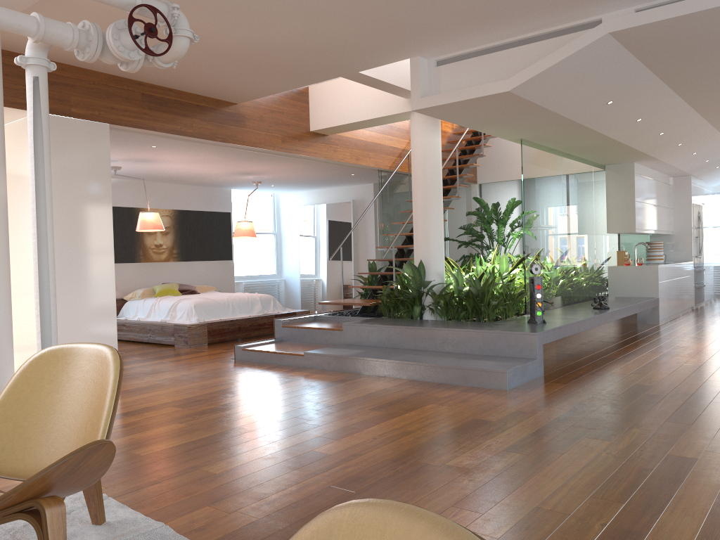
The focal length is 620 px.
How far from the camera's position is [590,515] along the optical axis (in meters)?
2.44

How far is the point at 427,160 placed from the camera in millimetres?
6535

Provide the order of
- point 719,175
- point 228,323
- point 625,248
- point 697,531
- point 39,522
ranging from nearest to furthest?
1. point 39,522
2. point 697,531
3. point 228,323
4. point 625,248
5. point 719,175

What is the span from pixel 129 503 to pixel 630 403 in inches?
126

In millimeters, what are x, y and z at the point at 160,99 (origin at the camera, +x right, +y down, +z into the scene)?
(-1865, -1595, 5833)

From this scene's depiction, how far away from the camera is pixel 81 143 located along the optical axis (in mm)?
5227

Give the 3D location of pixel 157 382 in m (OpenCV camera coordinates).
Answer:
(-1.78, 0.99, 5.49)

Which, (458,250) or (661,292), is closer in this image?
(661,292)

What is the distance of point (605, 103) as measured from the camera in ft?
18.6

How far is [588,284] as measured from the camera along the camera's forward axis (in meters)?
8.33

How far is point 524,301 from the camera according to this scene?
6977mm

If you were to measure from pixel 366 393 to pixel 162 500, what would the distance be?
7.33ft

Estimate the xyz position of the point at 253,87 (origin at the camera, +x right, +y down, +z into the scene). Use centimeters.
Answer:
(-102, -175, 599)

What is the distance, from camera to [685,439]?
3.38 meters

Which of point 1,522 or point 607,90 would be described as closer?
point 1,522

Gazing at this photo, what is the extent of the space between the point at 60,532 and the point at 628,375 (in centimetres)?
454

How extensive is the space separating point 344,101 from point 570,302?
12.2ft

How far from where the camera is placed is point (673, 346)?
261 inches

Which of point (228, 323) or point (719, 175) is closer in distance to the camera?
point (228, 323)

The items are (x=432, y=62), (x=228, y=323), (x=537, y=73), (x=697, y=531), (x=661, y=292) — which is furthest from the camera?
(x=661, y=292)

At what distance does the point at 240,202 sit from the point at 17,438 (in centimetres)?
965

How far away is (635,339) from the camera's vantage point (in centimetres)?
722

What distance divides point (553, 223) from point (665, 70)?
2448mm
